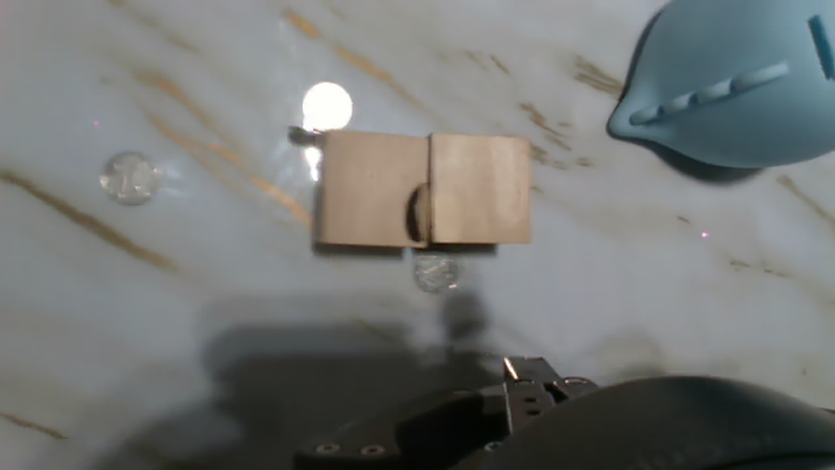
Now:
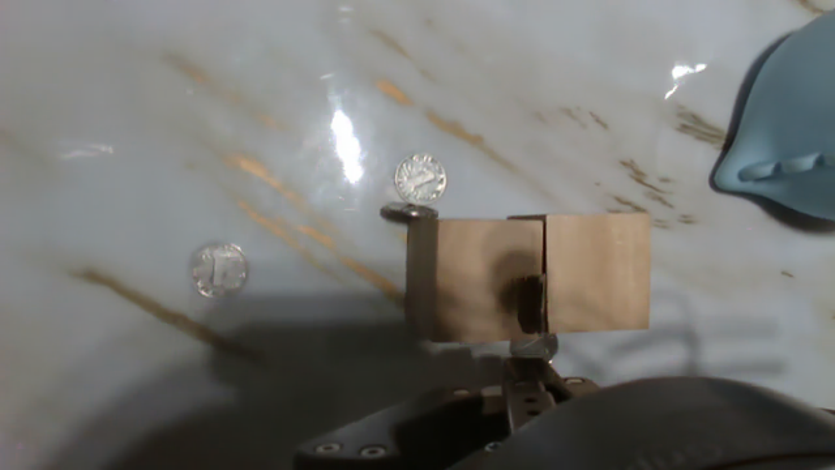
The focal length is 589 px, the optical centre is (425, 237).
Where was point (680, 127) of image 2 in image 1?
[578, 76]
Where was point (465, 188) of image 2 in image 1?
[370, 119]
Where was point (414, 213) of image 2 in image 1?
[316, 132]
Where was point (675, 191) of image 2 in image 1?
[573, 135]
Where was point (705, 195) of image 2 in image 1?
[602, 141]
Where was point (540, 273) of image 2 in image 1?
[426, 185]
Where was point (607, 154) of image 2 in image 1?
[508, 96]
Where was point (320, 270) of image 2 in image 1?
[227, 187]
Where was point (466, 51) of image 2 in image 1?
out of view
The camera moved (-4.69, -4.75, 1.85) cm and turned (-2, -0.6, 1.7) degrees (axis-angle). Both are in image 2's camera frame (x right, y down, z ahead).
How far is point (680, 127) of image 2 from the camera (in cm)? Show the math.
Match in image 1: (578, 76)
Lens distortion: small
With the camera's turn undone = (578, 76) rotated by (2, 0.6, -1.7) degrees = (581, 49)
Disparity in x = 581 - 680 = -99 px
Pixels from centre = 581 - 425 = 156 px
Depth = (focal length × move right - pixels from centre × move ahead) / disparity = (589 × (-4.69) - 156 × 1.85) / (-99) = (-2762.41 - 288.6) / (-99) = -3051.01 / (-99) = 30.8 cm
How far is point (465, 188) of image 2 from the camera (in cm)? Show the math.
Match in image 1: (370, 119)
Lens distortion: small
With the camera's turn undone = (370, 119) rotated by (2, 0.6, -1.7) degrees = (372, 99)
Disparity in x = 372 - 465 = -93 px
Pixels from centre = 372 - 425 = -53 px
Depth = (focal length × move right - pixels from centre × move ahead) / disparity = (589 × (-4.69) - (-53) × 1.85) / (-93) = (-2762.41 - (-98.05)) / (-93) = -2664.36 / (-93) = 28.6 cm
